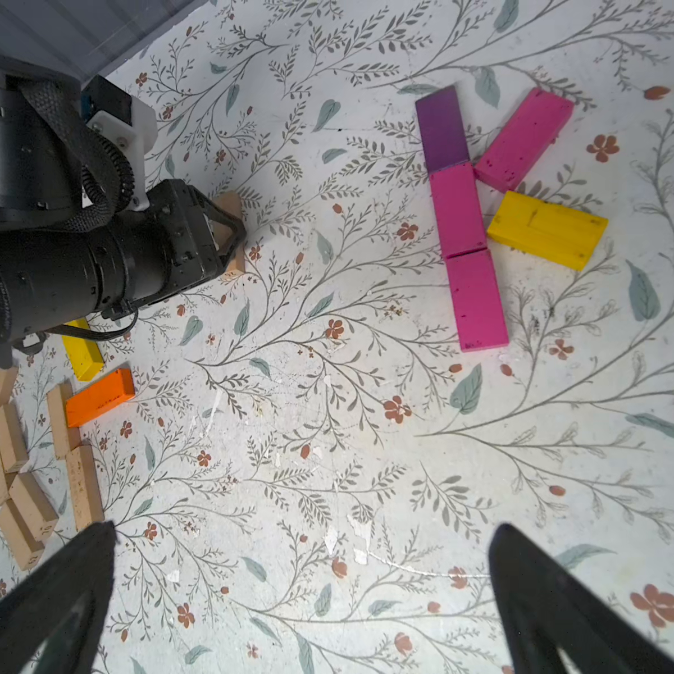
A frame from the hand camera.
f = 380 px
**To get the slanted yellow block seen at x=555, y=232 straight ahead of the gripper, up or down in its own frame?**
up

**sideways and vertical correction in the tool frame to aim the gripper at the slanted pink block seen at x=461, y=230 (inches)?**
4.2 inches right; 1.1 inches up

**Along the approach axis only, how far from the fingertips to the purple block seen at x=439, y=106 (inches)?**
~10.3 inches

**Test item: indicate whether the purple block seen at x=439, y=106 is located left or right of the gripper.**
right

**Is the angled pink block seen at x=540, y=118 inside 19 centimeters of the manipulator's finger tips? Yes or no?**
no

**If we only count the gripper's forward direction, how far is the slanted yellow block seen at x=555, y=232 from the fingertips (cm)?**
~17.8 centimeters

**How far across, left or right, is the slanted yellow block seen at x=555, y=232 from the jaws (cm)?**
15.6 centimeters right

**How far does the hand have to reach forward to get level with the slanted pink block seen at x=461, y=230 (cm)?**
~20.3 centimeters

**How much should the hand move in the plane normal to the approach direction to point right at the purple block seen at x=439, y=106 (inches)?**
3.9 inches right; 4.0 inches up

